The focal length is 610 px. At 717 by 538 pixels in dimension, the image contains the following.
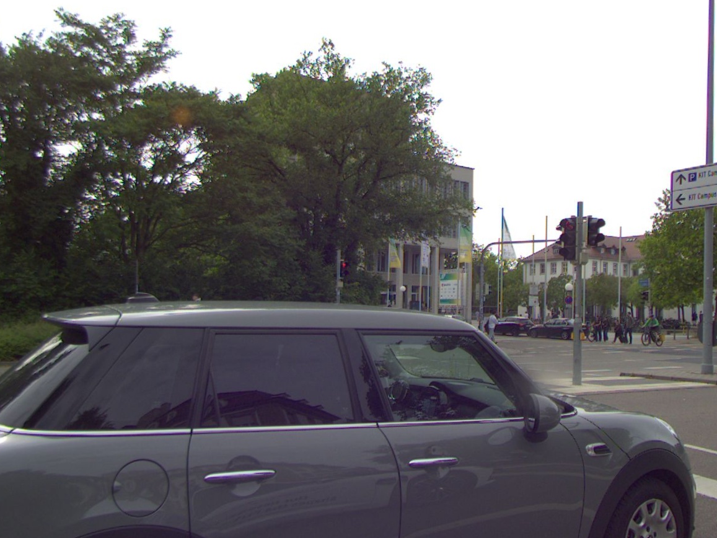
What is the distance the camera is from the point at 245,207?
95.5 feet

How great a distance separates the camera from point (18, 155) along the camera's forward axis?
71.5 feet

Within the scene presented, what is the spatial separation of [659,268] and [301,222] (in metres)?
24.0

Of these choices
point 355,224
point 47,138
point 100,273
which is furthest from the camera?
point 355,224

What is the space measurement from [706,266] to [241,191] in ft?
114

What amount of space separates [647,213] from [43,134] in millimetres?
39453

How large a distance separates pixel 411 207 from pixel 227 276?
42.9 feet

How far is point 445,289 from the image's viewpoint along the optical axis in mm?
58461

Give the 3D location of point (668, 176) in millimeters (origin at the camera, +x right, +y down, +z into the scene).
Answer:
(7577, -2169, 14776)

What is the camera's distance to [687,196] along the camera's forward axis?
14.3 m

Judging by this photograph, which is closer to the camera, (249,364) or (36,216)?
(249,364)

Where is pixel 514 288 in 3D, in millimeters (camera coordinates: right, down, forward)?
(19198, 2344, 74530)

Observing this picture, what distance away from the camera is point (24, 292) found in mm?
22106

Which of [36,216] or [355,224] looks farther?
[355,224]

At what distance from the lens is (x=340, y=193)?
36874mm

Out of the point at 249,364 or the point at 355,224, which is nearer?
the point at 249,364

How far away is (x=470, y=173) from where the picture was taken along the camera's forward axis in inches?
3054

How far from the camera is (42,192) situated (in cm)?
2268

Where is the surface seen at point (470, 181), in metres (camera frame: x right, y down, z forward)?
(14.36, -10.70, 78.06)

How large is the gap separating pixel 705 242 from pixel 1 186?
43.0 metres

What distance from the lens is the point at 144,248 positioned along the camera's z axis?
1177 inches

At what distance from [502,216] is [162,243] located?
29.3 meters

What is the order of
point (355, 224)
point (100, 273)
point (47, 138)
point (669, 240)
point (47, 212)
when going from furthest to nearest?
point (669, 240) > point (355, 224) > point (47, 138) > point (100, 273) > point (47, 212)
